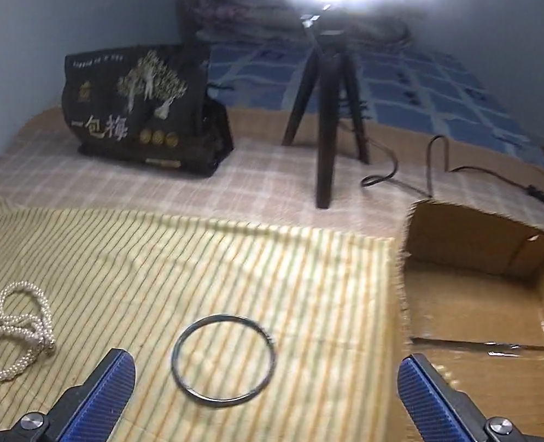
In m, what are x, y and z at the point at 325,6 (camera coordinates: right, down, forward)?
(0.052, -0.208, 0.275)

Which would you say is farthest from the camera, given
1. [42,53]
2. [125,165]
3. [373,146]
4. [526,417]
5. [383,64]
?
[383,64]

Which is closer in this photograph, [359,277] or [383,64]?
[359,277]

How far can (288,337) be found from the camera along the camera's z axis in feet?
0.741

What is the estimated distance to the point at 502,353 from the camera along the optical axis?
0.666 feet

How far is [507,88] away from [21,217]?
6.177ft

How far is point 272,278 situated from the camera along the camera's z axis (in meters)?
0.263

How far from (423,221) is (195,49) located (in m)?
0.270

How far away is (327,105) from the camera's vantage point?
0.316 metres

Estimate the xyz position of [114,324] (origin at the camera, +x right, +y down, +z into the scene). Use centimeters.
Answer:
(-12.1, 7.7, 22.8)

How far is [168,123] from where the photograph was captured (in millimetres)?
346

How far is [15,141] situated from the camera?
470 millimetres

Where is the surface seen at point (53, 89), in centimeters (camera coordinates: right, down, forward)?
(-44.3, -28.3, 54.8)

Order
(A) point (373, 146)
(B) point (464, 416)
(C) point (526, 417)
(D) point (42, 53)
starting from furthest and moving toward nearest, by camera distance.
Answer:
1. (D) point (42, 53)
2. (A) point (373, 146)
3. (C) point (526, 417)
4. (B) point (464, 416)

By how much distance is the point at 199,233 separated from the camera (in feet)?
0.989

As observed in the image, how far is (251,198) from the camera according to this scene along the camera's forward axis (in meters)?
0.344

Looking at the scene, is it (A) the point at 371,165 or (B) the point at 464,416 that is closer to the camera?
(B) the point at 464,416

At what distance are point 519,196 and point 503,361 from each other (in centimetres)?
28.2

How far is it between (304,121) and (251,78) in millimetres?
251

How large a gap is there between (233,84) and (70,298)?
0.523 m

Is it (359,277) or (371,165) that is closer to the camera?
(359,277)

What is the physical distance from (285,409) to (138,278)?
0.520 ft

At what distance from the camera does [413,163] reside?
413mm
